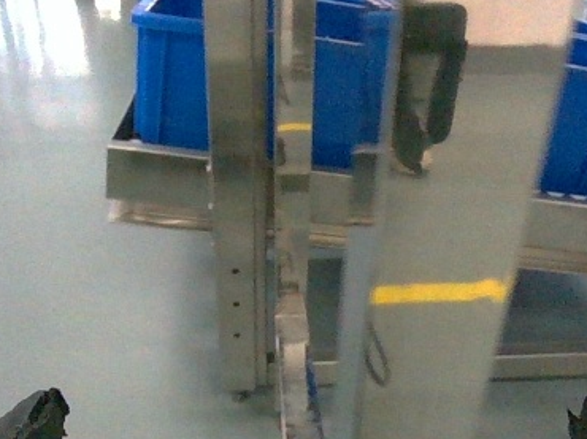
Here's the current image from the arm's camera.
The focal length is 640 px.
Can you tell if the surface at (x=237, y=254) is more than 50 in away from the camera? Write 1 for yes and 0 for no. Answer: 0
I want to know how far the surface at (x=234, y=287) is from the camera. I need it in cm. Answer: 79 cm
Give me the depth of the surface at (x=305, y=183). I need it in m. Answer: 0.69 m
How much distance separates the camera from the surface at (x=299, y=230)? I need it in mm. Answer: 713 mm
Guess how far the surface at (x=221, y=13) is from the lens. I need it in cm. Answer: 65 cm
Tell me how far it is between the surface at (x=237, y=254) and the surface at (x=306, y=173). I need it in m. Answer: 0.15 m
